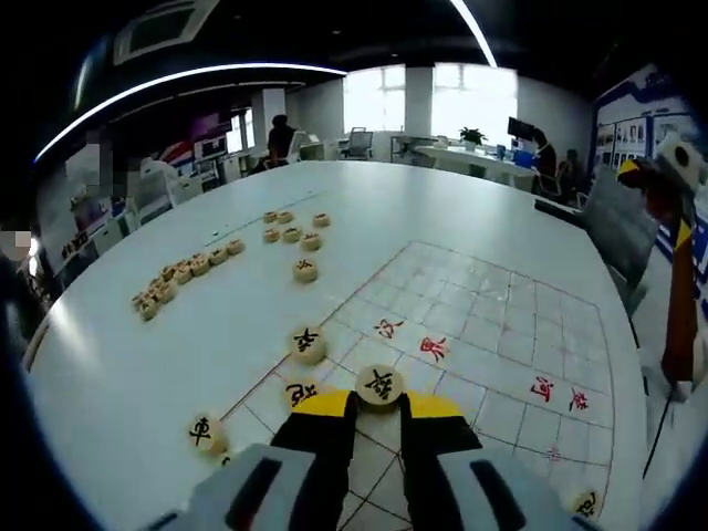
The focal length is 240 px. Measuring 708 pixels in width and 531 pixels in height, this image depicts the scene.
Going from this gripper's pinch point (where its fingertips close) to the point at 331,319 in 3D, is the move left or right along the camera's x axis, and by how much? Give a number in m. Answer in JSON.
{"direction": "left", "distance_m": 0.027}

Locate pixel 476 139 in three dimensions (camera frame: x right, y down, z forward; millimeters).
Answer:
(1363, -1884, 2350)

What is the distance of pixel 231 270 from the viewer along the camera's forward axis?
0.779 feet

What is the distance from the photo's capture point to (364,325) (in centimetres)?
17.1

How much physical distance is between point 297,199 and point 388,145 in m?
4.786

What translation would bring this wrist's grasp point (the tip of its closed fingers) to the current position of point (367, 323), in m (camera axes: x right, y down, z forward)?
(0.001, -0.023, 0.049)

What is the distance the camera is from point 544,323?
16.2 centimetres

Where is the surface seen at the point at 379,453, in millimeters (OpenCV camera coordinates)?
(5, 85, 98)

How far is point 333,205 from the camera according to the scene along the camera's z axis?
396 mm

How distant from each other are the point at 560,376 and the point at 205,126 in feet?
11.191

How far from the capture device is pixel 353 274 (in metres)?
0.223

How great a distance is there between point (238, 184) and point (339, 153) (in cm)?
365.8

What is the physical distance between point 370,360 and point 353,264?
0.115 meters

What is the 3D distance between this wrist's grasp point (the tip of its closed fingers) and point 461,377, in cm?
6.2

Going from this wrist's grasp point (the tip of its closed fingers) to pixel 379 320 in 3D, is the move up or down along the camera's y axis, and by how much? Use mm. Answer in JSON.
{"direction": "up", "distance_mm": 25}

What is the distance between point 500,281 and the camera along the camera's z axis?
0.211 m

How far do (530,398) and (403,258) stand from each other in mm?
182

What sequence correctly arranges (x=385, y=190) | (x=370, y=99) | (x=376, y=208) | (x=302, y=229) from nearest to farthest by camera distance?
(x=302, y=229) < (x=376, y=208) < (x=385, y=190) < (x=370, y=99)

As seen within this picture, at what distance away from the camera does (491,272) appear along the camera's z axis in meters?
0.224

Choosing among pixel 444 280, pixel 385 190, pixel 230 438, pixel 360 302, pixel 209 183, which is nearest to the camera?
pixel 230 438

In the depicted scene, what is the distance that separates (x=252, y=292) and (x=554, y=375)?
0.875 ft

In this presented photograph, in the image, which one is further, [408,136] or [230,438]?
[408,136]

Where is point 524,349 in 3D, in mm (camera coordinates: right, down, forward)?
(117, 47, 145)

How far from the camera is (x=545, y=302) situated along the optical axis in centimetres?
18.3

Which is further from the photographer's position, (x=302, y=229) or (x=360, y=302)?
(x=302, y=229)

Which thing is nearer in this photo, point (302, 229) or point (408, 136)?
point (302, 229)

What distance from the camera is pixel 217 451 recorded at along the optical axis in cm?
8.2
